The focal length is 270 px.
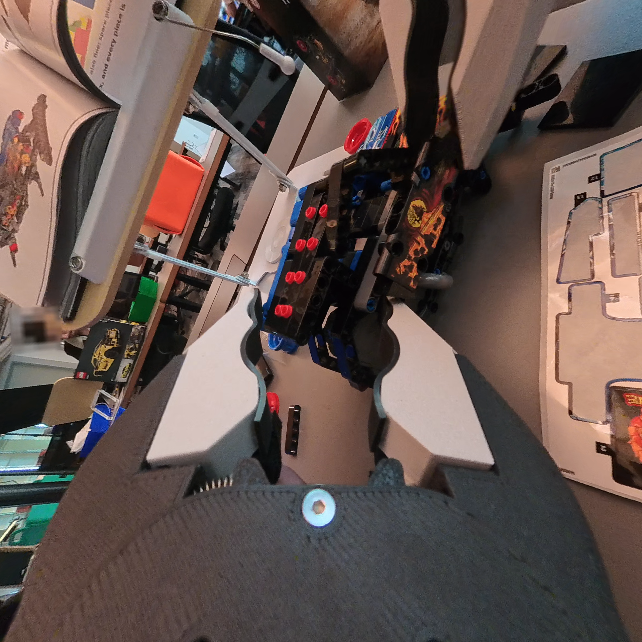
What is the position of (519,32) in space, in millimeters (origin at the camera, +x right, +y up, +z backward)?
(55, 80, -75)

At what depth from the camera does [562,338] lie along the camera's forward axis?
0.113 metres

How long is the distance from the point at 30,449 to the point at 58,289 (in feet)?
23.931

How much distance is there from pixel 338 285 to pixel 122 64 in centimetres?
25.9

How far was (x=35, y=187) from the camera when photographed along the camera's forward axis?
19.7 centimetres

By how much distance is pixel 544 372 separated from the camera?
114 millimetres

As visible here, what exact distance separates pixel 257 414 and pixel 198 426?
0.015 m

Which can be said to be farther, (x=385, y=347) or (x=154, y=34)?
(x=154, y=34)

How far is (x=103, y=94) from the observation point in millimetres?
183

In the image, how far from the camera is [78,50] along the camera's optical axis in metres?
0.217

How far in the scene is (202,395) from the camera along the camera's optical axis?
0.076 meters

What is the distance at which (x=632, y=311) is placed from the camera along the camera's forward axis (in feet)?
0.328

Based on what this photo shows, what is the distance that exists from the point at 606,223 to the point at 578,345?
0.173 ft

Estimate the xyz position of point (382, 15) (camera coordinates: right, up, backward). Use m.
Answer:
(0.025, 0.124, -0.109)

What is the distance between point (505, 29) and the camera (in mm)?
75

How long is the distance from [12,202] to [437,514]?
337mm

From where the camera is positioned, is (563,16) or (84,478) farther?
(563,16)

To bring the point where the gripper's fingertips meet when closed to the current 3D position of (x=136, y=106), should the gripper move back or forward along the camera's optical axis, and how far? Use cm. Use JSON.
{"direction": "forward", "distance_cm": 4.1}

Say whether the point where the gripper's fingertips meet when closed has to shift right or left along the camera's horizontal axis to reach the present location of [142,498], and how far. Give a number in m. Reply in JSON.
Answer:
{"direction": "left", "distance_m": 0.036}

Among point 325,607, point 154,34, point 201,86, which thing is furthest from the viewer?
point 201,86

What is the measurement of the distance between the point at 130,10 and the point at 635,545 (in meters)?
0.407

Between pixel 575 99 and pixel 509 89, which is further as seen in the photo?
pixel 575 99

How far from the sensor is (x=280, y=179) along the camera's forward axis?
0.336 metres

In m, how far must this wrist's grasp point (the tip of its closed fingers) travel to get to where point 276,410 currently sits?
0.150

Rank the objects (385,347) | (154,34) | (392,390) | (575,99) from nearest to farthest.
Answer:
1. (392,390)
2. (385,347)
3. (575,99)
4. (154,34)

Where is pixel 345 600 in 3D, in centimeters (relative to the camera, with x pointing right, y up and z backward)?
(0.4, -4.1, -3.9)

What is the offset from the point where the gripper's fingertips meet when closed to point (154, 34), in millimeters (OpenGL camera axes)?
(-115, 181, -33)
